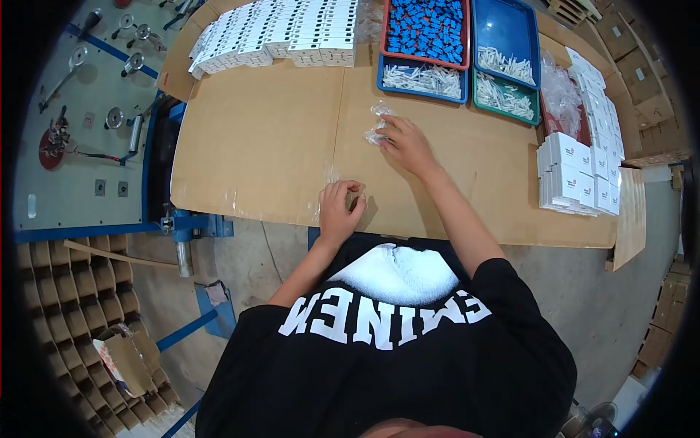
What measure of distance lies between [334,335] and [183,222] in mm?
1279

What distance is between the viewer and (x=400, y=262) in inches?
15.32

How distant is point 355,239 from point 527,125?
609 millimetres

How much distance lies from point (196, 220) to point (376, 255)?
1290 millimetres

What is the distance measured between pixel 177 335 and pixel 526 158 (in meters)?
1.974

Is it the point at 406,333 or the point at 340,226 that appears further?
the point at 340,226

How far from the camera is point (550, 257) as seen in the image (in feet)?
3.395

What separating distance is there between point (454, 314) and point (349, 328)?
148 mm

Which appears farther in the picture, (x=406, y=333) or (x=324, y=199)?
(x=324, y=199)

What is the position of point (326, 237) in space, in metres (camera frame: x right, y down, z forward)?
(-0.064, 0.055, 0.479)

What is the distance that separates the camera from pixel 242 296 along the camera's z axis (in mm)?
1292

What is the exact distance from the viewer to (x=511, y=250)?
1.138 metres

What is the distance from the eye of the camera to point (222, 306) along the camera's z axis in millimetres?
1322

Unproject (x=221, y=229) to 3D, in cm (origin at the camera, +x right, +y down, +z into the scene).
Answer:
(-88.6, 11.3, 128.9)

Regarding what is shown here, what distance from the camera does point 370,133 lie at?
524mm

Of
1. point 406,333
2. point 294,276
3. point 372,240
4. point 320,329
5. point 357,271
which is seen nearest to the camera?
point 320,329

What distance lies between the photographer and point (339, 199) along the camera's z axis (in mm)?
474

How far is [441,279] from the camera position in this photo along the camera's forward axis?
1.238 ft

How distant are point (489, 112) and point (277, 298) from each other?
2.316ft

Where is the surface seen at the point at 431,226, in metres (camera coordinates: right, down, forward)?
(0.180, 0.034, 0.509)

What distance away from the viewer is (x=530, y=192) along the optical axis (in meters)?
0.486

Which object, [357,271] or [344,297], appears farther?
[357,271]

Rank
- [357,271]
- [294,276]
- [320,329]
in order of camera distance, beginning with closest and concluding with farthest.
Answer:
[320,329] → [357,271] → [294,276]
